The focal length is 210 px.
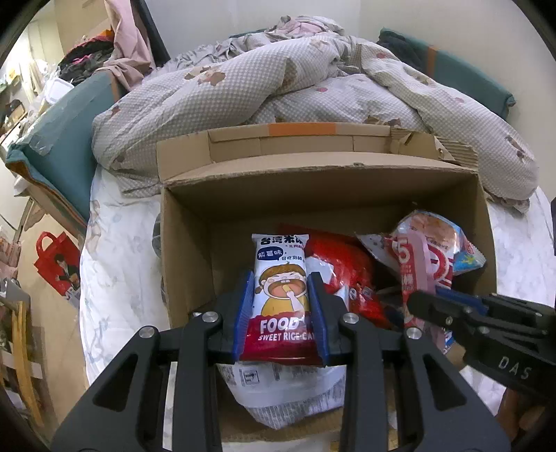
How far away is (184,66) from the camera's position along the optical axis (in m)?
0.679

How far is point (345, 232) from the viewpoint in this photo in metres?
0.223

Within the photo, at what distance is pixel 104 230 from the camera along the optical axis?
11.31 inches

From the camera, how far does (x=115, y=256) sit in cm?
26.0

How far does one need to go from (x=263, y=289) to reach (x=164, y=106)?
32.5 cm

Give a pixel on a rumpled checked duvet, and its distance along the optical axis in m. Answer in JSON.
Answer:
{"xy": [278, 80], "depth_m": 0.302}

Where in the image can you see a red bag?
(57, 264)

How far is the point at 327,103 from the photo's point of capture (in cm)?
35.7

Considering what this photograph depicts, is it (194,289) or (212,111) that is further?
(212,111)

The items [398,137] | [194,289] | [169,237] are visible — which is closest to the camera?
[169,237]

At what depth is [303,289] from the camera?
0.367 feet

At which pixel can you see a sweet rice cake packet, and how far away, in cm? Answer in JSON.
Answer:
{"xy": [282, 289], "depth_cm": 11.2}

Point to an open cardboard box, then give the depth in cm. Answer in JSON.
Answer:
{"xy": [181, 250], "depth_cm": 13.0}

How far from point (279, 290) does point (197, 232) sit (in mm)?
96

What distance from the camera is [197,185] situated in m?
0.122

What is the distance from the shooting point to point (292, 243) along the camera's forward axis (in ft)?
0.477

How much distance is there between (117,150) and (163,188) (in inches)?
11.73

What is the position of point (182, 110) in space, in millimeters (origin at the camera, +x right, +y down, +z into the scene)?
(-143, -167, 263)

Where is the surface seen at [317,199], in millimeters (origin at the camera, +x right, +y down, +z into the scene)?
(32, -21, 181)

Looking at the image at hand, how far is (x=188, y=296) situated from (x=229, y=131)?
22.3cm

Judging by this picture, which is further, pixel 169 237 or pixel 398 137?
pixel 398 137
